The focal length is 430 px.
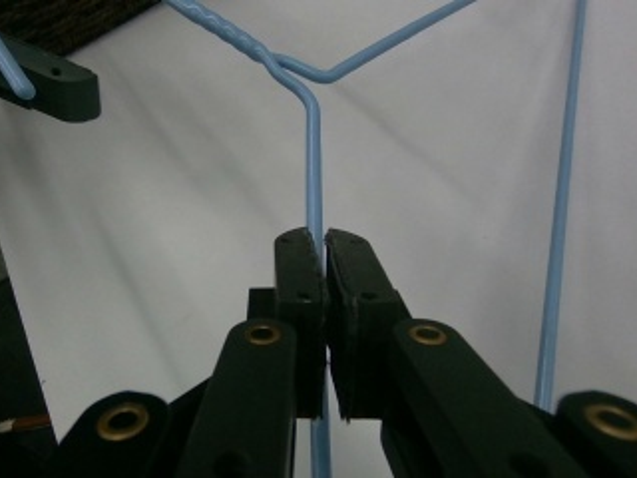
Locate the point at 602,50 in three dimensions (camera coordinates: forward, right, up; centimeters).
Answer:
(22.4, 13.8, 9.2)

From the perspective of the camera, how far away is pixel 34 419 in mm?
269

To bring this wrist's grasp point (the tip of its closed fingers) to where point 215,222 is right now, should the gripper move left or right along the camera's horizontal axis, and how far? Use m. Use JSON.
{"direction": "left", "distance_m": 0.049}

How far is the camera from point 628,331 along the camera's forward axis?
0.529 feet

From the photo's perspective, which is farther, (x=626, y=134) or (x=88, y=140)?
(x=88, y=140)

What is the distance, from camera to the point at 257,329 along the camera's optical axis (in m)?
0.067

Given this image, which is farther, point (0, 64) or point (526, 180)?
point (526, 180)

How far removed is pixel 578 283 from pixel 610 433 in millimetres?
135

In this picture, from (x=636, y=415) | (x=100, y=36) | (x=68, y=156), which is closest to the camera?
(x=636, y=415)

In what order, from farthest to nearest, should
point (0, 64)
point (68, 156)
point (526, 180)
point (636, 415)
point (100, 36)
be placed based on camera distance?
point (100, 36) → point (68, 156) → point (526, 180) → point (0, 64) → point (636, 415)

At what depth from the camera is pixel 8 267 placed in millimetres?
217

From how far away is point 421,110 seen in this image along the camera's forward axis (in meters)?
0.223

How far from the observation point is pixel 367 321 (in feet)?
0.233

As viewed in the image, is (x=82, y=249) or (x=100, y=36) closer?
(x=82, y=249)

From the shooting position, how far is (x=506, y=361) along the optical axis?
162mm

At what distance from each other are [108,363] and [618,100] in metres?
0.258

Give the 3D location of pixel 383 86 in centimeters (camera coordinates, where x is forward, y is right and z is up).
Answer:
(23.5, 3.4, 8.2)

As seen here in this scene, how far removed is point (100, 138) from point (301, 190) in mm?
135

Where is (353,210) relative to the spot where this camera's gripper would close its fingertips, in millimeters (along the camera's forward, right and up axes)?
(89, 17, 20)

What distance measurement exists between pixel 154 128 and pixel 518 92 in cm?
19.6

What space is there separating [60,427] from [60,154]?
6.30 inches

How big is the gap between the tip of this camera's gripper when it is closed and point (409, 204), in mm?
98

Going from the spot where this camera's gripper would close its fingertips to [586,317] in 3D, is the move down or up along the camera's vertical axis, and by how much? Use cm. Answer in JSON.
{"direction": "down", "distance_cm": 2.2}

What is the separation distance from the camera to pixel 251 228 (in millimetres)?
205

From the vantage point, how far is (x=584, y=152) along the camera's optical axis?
0.651 feet

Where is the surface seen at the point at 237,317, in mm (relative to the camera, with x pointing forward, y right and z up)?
(184, -35, -34)
